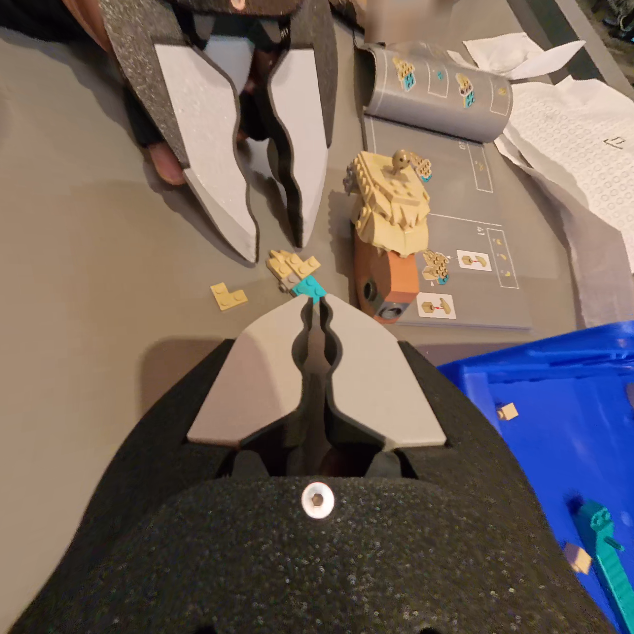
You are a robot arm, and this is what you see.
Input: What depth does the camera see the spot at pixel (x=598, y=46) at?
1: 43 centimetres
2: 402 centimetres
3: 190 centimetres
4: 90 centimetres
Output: 1
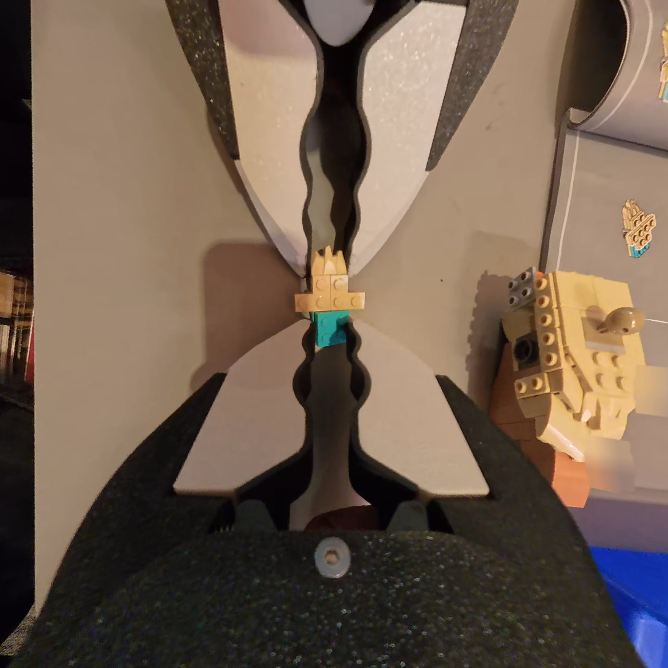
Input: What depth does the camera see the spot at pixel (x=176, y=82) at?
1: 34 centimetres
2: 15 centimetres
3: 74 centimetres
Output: 2
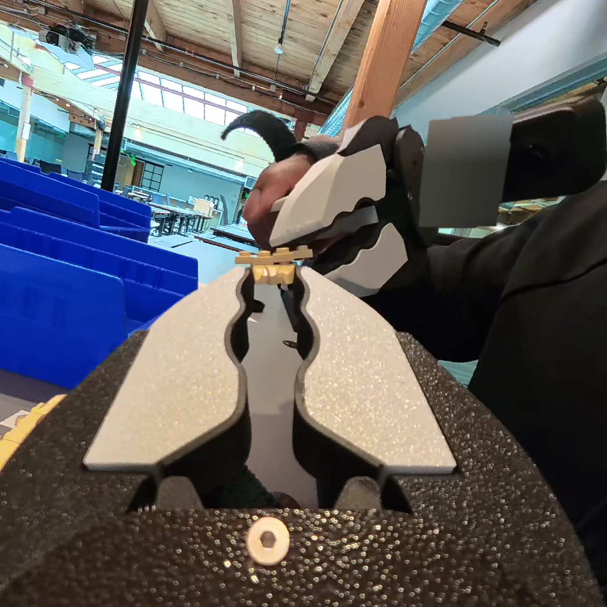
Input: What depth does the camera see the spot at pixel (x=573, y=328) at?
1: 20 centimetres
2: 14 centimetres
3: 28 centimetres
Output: 3
